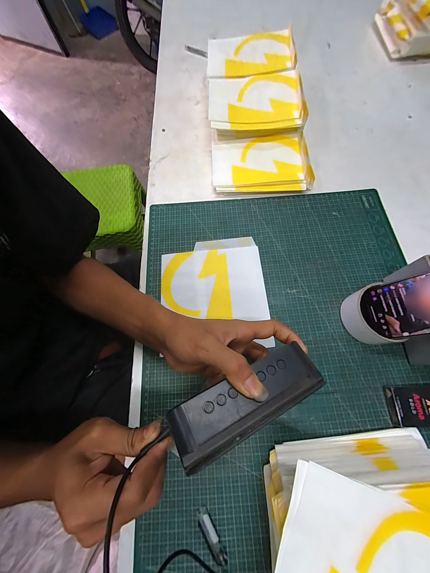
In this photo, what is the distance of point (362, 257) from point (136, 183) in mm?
720

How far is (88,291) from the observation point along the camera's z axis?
0.30 metres

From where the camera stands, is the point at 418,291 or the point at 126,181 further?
the point at 126,181

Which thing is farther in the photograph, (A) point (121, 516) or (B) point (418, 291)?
(B) point (418, 291)

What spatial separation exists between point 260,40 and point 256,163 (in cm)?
31.4

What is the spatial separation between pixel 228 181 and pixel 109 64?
8.047ft

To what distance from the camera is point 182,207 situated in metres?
0.42

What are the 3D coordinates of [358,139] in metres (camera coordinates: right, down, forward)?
(0.322, -0.331, 0.481)

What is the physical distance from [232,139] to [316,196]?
0.21 m

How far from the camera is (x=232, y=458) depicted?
0.28 m

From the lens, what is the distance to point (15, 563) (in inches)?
28.82

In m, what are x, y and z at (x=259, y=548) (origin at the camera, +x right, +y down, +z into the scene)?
(0.052, 0.307, 0.251)

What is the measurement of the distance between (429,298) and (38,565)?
4.414 ft

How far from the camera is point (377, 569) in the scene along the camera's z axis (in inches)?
7.13

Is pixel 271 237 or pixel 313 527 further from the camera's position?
pixel 271 237

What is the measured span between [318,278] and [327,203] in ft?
0.54

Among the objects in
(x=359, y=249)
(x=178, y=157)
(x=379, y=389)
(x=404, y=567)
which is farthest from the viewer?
(x=178, y=157)

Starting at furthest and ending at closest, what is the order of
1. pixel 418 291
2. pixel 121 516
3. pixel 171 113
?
pixel 171 113 > pixel 418 291 > pixel 121 516

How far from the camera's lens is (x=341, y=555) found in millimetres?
183

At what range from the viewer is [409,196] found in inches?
16.99

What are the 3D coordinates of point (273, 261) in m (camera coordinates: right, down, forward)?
(0.104, -0.045, 0.379)

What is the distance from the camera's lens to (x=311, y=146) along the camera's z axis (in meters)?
0.51

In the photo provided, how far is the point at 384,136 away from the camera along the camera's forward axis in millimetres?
473
